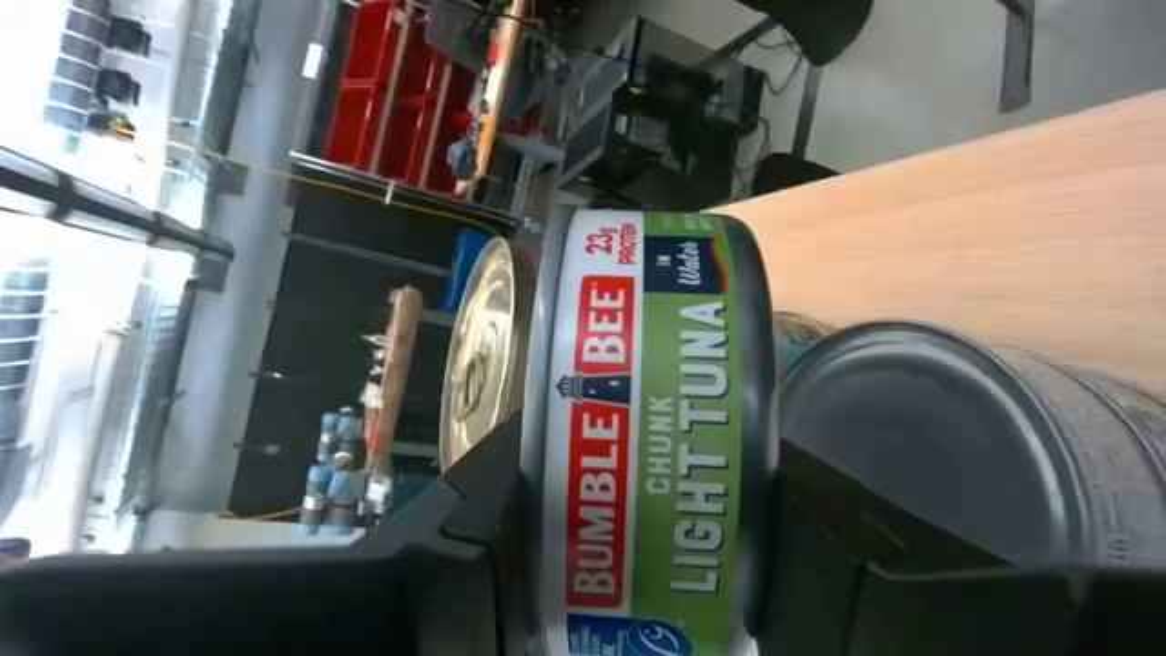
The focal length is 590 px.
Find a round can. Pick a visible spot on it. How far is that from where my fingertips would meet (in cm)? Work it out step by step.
Where the fingertips would meet: at (642, 431), depth: about 10.9 cm
Round can: at (649, 416), depth: about 7.2 cm
Ahead = object depth - fingertip depth = 7.2 - 10.9 = -3.7 cm
Right of the fingertips: about -0.3 cm
Down from the fingertips: about -0.8 cm
Distance = sqrt(ahead^2 + right^2 + down^2) = sqrt((-3.7)^2 + (-0.3)^2 + (-0.8)^2) = 3.8 cm
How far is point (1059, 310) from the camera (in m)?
0.19
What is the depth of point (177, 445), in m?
4.26
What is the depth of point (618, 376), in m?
0.07
